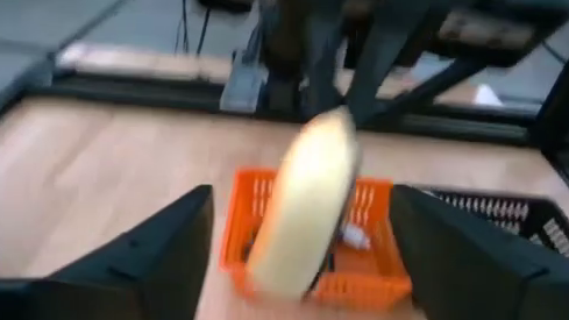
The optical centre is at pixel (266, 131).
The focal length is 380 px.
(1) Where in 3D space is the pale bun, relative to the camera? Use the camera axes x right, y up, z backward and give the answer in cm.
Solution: (1.9, -1.4, -13.7)
